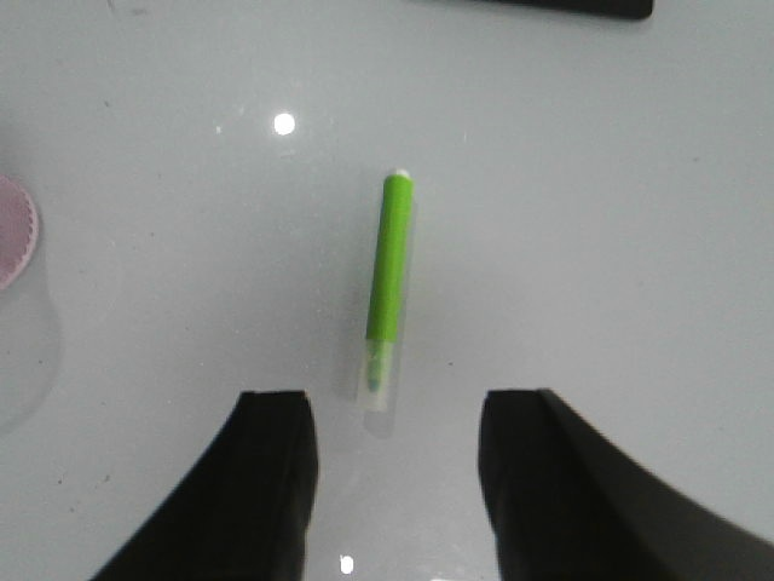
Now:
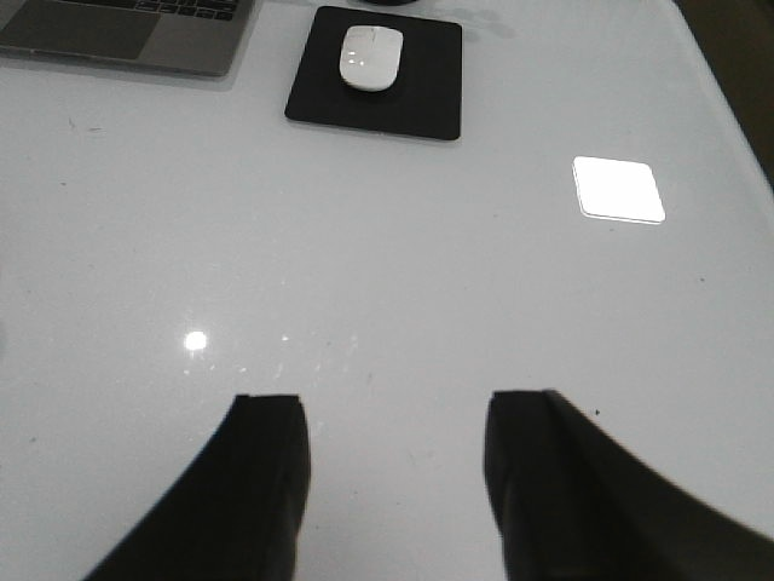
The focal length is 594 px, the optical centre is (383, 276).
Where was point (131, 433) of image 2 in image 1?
hidden
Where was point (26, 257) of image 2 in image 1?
[77, 223]
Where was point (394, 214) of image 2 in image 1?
[544, 157]
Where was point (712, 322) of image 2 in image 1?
out of view
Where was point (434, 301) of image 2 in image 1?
[592, 304]
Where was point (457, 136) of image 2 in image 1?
[648, 13]
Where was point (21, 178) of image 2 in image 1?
[56, 97]
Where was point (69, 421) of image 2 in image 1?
[152, 456]
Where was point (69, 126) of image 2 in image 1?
[106, 7]
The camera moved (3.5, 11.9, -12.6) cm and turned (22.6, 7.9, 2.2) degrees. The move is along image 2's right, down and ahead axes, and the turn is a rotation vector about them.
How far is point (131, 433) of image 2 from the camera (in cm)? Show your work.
In image 1: hidden, so can't triangulate
Estimated depth ≈ 35.4 cm
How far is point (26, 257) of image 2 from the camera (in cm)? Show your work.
In image 1: (77, 223)
Lens distortion: small
With the camera's turn undone = (77, 223) rotated by (-22.6, -7.9, -2.2) degrees = (-53, 486)
Disparity in y = 486 - 257 = 229 px
Pixels from centre = 486 - 276 = 210 px
Depth = (focal length · move down - pixels from centre · move ahead) / disparity = (594 · 11.9 - 210 · (-12.6)) / 229 = (7068.6 - (-2646)) / 229 = 9714.6 / 229 = 42.4 cm
